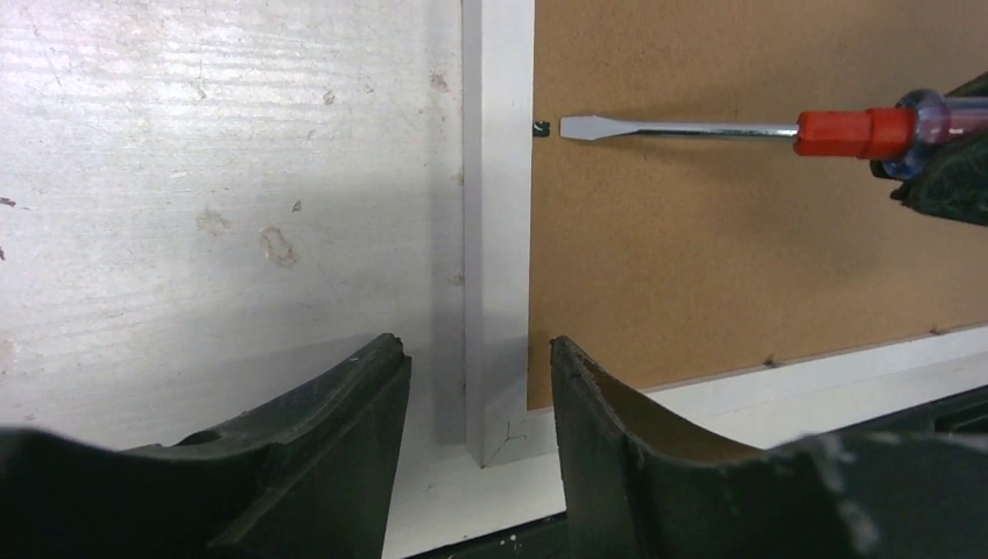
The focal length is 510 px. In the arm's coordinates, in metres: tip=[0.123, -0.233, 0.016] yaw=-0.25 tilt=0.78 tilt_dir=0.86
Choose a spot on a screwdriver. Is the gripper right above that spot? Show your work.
Screwdriver: pixel (896, 134)
Spot straight below the gripper: (473, 343)
Offset right in the picture ≈ 0.082 m
Offset up in the picture ≈ 0.058 m
Picture right, in the arm's axes = (cos(yaw), sin(yaw)) = (cos(-0.25), sin(-0.25)) = (0.969, -0.247)
Picture up, in the arm's axes = (-sin(yaw), cos(yaw)) = (0.247, 0.969)
Move = offset right · picture right + offset up · picture up = 0.082 · (0.969, -0.247) + 0.058 · (0.247, 0.969) = (0.094, 0.036) m
New position = tip + move = (0.123, -0.233) + (0.094, 0.036) = (0.217, -0.197) m
Distance to move = √(0.094² + 0.036²) = 0.101 m
Lined up (within 0.02 m)? 0.101 ≥ 0.02, so no
